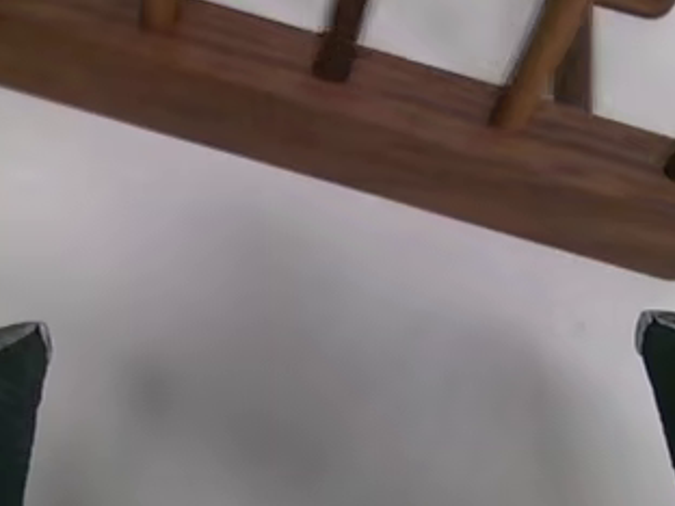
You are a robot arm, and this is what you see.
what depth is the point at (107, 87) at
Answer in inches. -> Around 7.1 in
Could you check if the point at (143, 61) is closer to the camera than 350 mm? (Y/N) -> Y
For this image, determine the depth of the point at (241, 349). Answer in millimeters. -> Around 151 mm
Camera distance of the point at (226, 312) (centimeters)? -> Around 15.6 cm
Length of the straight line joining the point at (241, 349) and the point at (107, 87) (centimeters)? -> Around 6.8 cm
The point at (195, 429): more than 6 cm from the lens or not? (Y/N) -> Y
